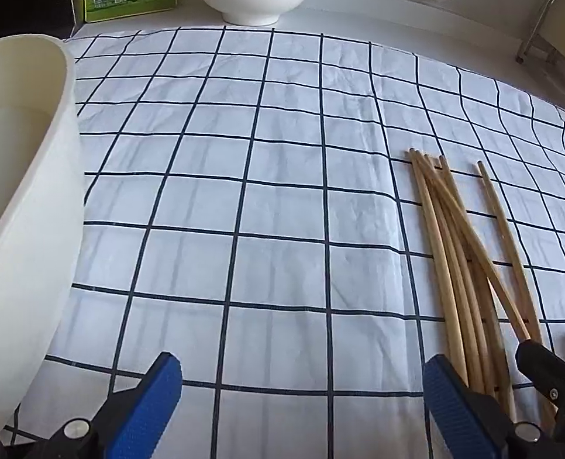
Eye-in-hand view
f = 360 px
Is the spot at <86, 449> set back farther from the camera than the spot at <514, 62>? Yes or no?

No

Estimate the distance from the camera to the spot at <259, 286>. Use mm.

Somewhere near 165mm.

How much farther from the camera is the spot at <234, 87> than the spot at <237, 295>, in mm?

Something like 104mm.

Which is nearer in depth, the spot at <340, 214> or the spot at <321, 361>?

It's the spot at <321, 361>.

